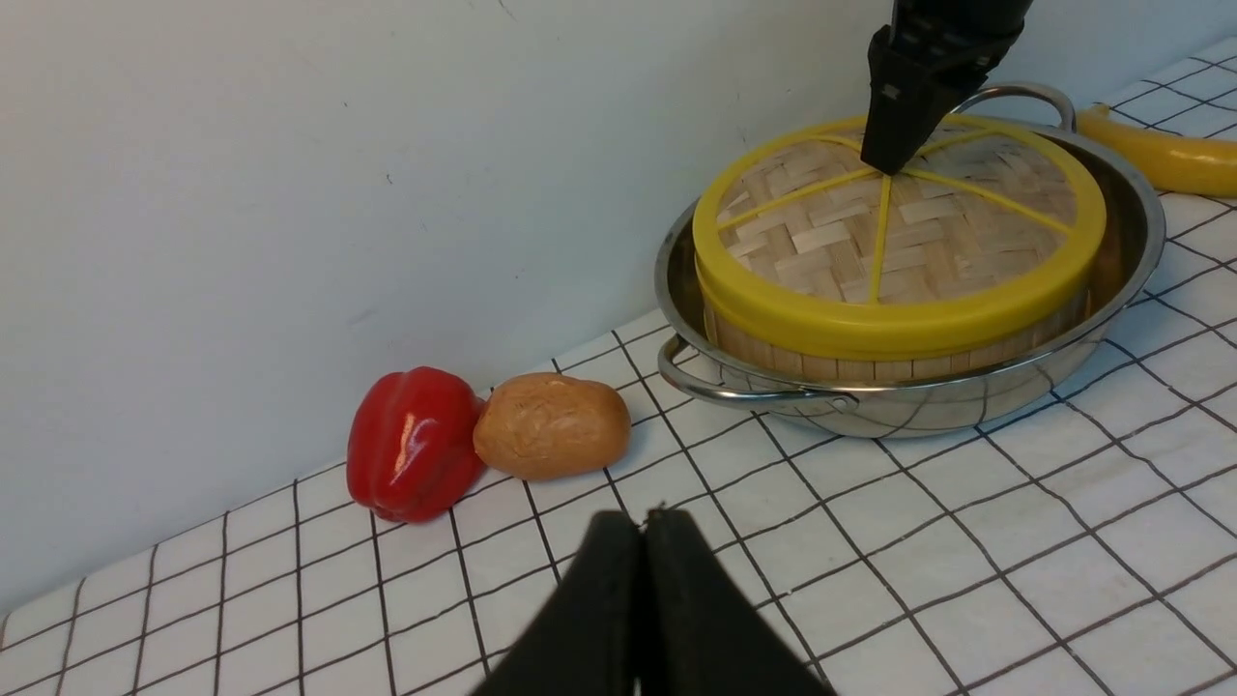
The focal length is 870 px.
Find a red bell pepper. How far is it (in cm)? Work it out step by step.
Location: (414, 462)
Edge pixels: (415, 368), (415, 522)
Size in the image = 522 − 368 = 154 px
Physical size ≈ 9.1 cm
Distance from the camera = focal length × physical size ÷ size in the image = 870 × 9.1 ÷ 154 = 51.4 cm
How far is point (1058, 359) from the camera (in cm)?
42.5
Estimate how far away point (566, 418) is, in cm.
49.2
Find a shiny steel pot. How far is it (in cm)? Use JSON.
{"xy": [865, 409], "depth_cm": 44.7}
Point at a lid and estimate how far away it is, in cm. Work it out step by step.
Location: (865, 264)
Edge pixels: (695, 244), (1103, 231)
Size in the image = √((1103 − 695)² + (244 − 231)²) = 408 px
Physical size ≈ 20.9 cm
Distance from the camera = focal length × physical size ÷ size in the image = 870 × 20.9 ÷ 408 = 44.6 cm
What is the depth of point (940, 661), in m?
0.38
